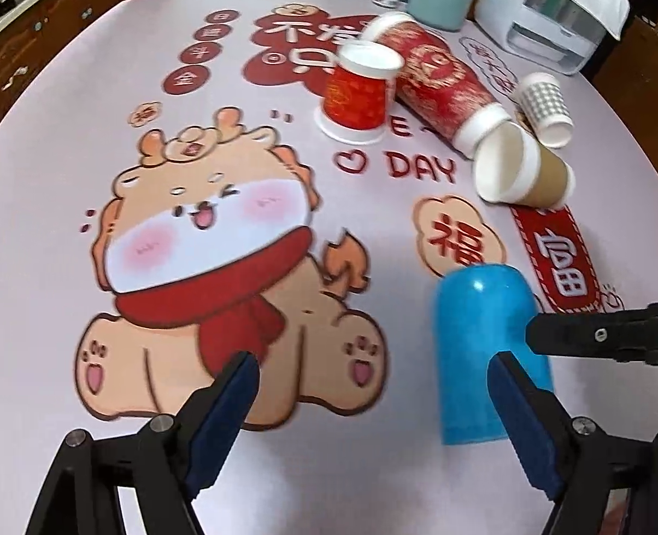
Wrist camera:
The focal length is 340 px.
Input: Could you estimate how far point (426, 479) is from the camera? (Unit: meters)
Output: Around 0.170 m.
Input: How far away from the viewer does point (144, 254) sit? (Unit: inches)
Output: 8.4 in.
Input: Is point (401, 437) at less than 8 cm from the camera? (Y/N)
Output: N.
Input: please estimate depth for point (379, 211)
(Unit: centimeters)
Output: 25.7 cm from the camera.
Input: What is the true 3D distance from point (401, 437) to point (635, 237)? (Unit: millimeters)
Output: approx 419 mm
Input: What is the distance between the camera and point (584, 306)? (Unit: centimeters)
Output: About 24.6 cm from the camera.
